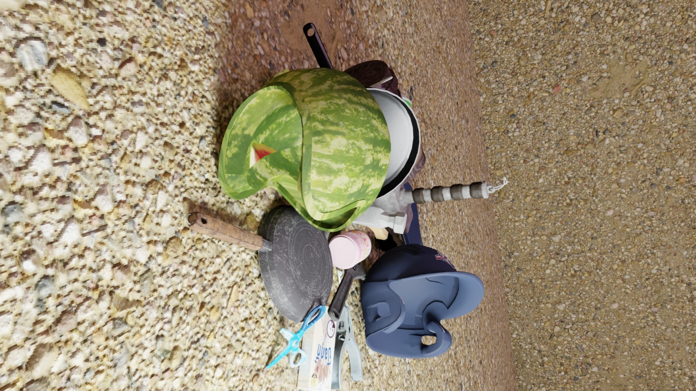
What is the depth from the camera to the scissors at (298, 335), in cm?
81.3
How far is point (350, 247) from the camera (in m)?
0.951
